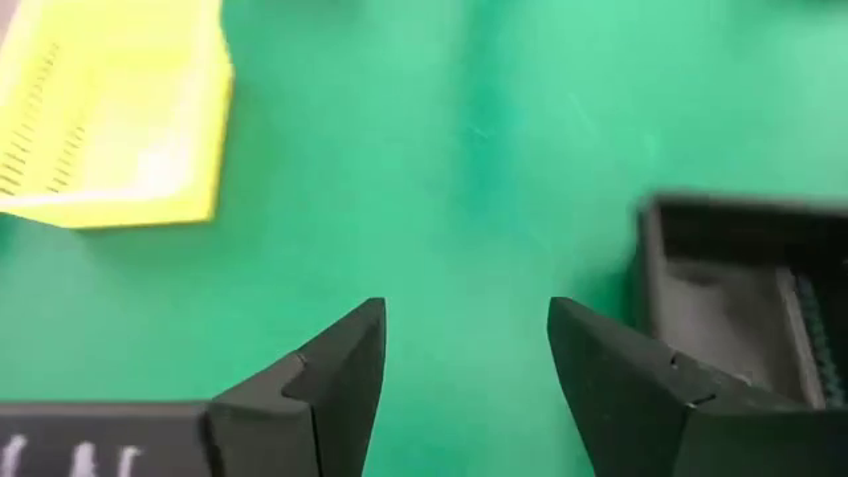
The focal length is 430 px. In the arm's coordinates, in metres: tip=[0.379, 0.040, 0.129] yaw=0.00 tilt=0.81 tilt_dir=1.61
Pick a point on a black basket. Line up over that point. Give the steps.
Black basket: pixel (742, 305)
Where the gripper would land: (457, 382)
Error right in the picture ≈ 0.164 m
Error up in the picture ≈ 0.041 m
Picture right, in the arm's axes = (cos(yaw), sin(yaw)) = (cos(0.00), sin(0.00)) = (1.000, 0.000)
Picture up, in the arm's axes = (-sin(yaw), cos(yaw)) = (0.000, 1.000)
Move = error right * picture right + error up * picture up = 0.164 * (1.000, 0.000) + 0.041 * (0.000, 1.000) = (0.164, 0.041) m
Goal = tip + move = (0.379, 0.040) + (0.164, 0.041) = (0.543, 0.081) m
Length of the move = sqrt(0.164^2 + 0.041^2) = 0.169 m
Lined up before the move (within 0.02 m)? 0.169 >= 0.02, so no
